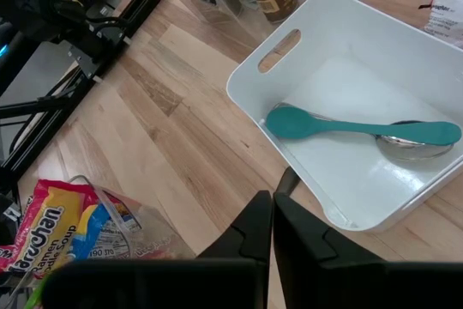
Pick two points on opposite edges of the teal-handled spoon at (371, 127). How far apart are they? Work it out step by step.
True size ≈ 18.0 cm
Endpoints: (265, 120), (462, 133)
Apparent size = √((462 − 265)² + (133 − 120)²) = 197 px
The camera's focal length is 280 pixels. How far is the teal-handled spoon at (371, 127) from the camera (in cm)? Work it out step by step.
Distance = focal length × true size ÷ apparent size = 280 × 18.0 ÷ 197 = 25.6 cm
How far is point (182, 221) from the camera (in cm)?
35.1
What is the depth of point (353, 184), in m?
0.26
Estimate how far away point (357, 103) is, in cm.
28.9
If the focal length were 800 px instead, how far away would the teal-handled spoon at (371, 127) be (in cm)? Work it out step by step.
Distance = focal length × true size ÷ apparent size = 800 × 18.0 ÷ 197 = 73.1 cm
